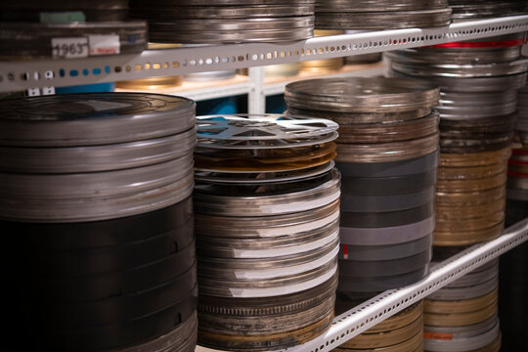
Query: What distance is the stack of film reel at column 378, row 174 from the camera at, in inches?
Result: About 99.8 in from the camera.
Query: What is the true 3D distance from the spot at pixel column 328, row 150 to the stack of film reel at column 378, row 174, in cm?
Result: Roughly 23.3 cm.
